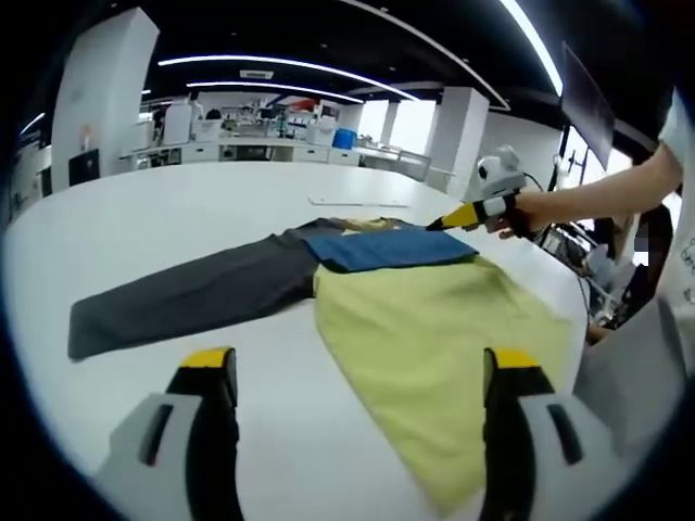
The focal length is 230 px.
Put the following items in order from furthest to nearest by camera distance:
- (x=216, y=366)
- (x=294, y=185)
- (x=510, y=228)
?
(x=294, y=185) → (x=510, y=228) → (x=216, y=366)

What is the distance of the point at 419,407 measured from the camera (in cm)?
14.5

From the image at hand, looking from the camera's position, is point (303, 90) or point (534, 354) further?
point (303, 90)

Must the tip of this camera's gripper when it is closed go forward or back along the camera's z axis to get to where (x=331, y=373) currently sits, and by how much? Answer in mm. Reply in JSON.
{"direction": "forward", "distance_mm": 40}

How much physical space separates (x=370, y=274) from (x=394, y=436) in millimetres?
200

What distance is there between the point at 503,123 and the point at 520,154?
2.896 feet

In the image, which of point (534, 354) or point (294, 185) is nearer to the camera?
point (534, 354)

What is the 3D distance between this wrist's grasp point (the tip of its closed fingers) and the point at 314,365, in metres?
0.07

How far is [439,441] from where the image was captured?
11.9 cm

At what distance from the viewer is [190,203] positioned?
398 millimetres

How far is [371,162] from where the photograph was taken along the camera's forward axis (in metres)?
3.27

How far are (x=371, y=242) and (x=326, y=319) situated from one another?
0.602ft

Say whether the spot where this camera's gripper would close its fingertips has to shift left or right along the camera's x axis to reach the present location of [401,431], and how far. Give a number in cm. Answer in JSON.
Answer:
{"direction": "right", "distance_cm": 3.4}

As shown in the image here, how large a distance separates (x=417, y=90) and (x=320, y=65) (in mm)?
2666

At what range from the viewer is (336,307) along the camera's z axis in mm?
225

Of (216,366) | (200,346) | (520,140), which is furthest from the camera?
(520,140)

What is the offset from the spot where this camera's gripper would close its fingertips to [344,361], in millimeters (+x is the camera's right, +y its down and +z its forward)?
(-8, 39, 52)

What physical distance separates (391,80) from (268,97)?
144.34 inches

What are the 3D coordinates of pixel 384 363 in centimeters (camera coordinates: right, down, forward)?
(2.4, 9.4, 18.1)

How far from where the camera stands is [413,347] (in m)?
0.20

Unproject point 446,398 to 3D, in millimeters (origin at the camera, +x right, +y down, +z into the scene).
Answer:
(75, 121, 154)

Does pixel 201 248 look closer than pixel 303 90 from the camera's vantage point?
Yes

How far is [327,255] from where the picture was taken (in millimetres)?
299

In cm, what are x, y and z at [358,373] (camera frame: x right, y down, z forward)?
(0.1, 9.7, 16.8)

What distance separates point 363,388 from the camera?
157mm

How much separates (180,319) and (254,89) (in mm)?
7560

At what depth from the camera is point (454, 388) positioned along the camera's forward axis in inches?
6.44
